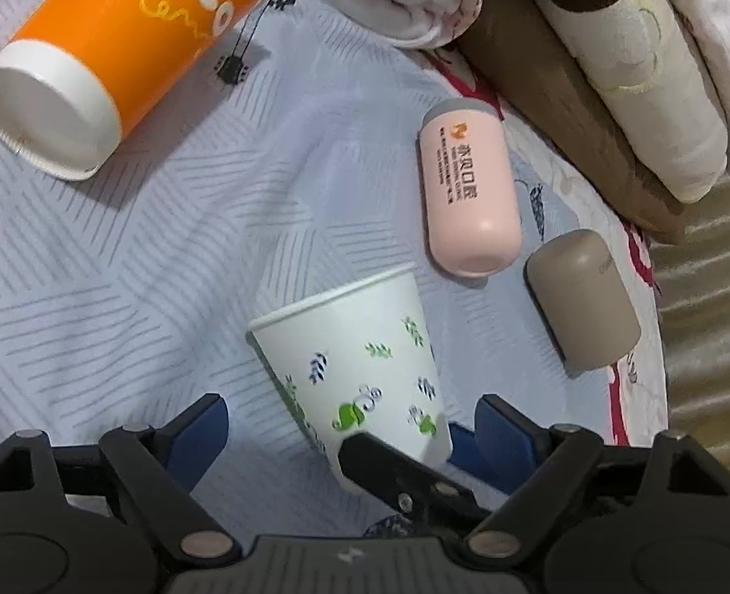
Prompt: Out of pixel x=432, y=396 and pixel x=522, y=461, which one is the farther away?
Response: Pixel x=432, y=396.

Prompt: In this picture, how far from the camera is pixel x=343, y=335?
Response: Roughly 0.176 metres.

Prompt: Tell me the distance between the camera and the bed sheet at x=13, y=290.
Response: Roughly 0.142 metres.

